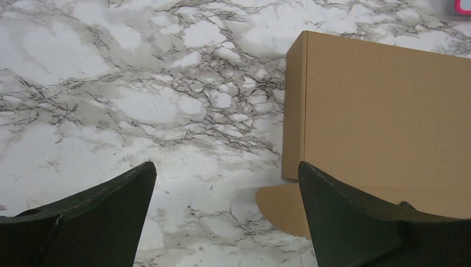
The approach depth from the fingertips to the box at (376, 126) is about 0.11 metres.
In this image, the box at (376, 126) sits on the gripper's right.
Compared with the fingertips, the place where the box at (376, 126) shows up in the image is higher.
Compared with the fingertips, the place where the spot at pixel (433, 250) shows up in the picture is lower.
